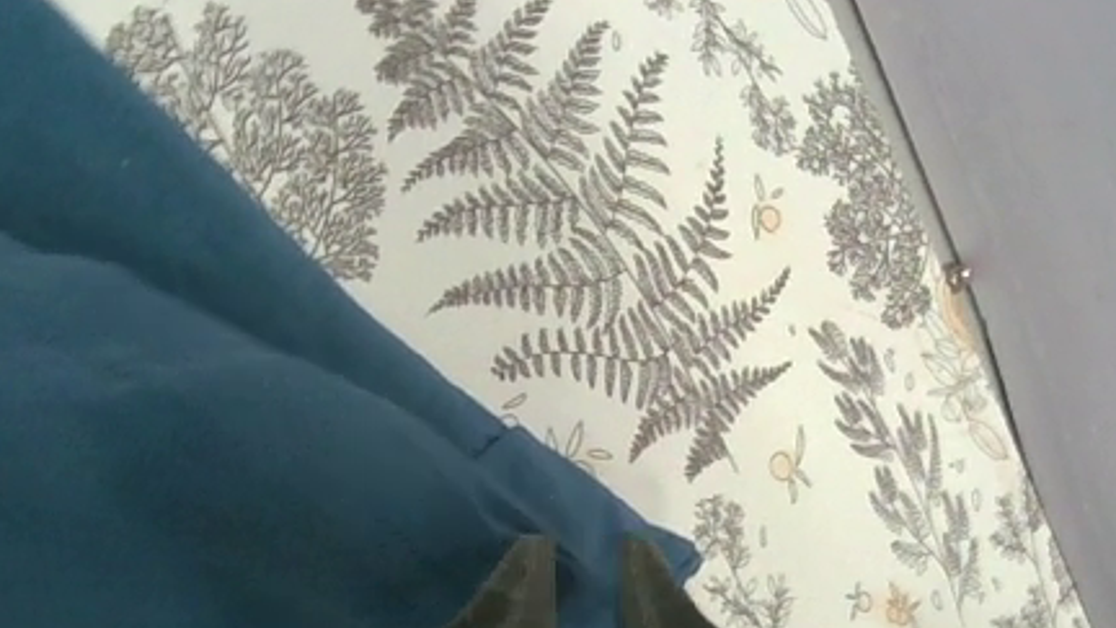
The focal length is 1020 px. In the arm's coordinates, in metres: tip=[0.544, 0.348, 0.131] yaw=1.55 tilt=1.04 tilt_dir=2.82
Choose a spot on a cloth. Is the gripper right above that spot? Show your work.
Cloth: pixel (107, 466)
Where the gripper would land: (383, 545)
Error right in the image: about -0.062 m
Error up in the image: about 0.014 m
Image right, in the arm's axes = (cos(yaw), sin(yaw)) = (cos(1.55), sin(1.55)) = (0.021, 1.000)
Image up, in the arm's axes = (-sin(yaw), cos(yaw)) = (-1.000, 0.021)
Move = error right * image right + error up * image up = -0.062 * (0.021, 1.000) + 0.014 * (-1.000, 0.021) = (-0.015, -0.062) m
Target = tip + move = (0.544, 0.348) + (-0.015, -0.062) = (0.529, 0.286) m
Length of the move = sqrt((-0.015)^2 + (-0.062)^2) = 0.064 m
Lined up (within 0.02 m)? 0.064 >= 0.02, so no
